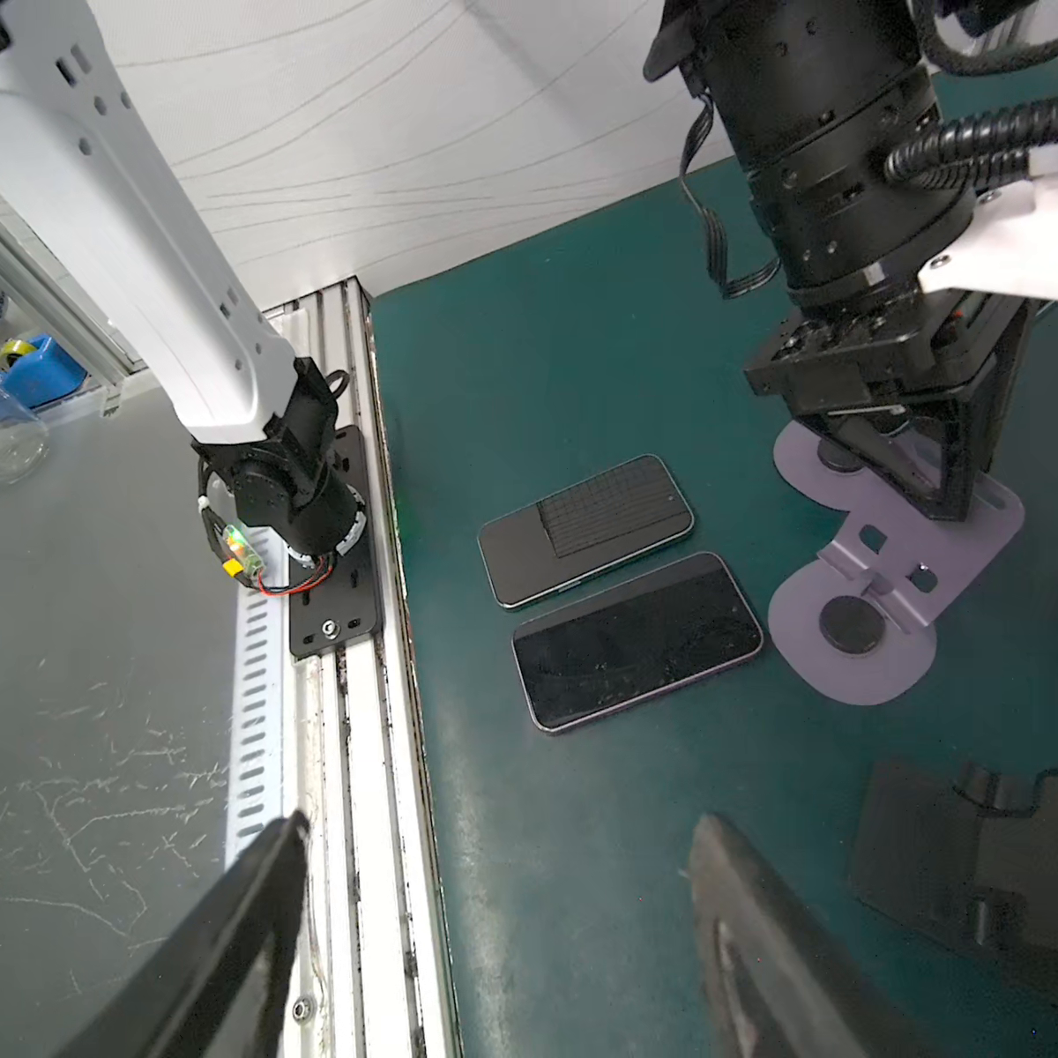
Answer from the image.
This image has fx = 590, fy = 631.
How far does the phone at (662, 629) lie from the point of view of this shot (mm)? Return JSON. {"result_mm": 379}
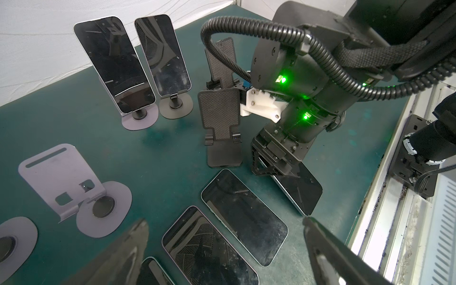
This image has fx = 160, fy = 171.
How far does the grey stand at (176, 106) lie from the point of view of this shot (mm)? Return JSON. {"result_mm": 392}
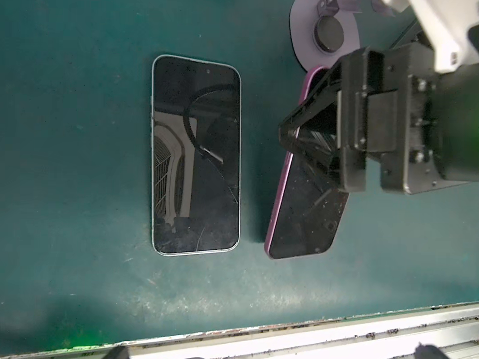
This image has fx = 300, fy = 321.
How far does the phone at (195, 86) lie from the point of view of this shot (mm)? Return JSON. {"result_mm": 245}
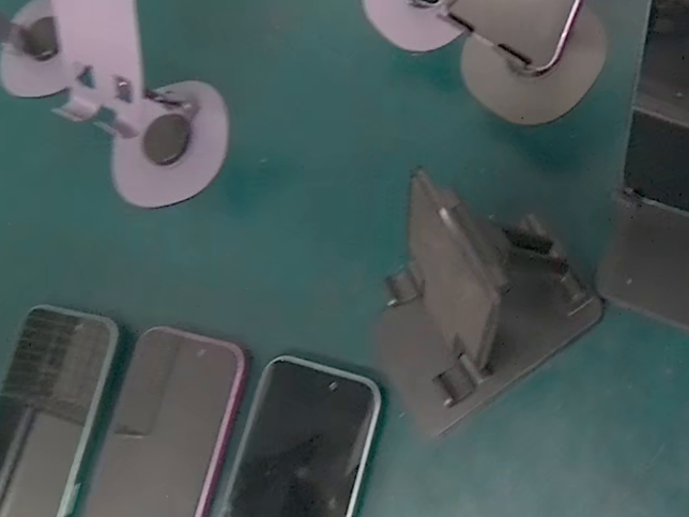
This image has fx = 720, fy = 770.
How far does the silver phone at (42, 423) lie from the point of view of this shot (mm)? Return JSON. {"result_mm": 428}
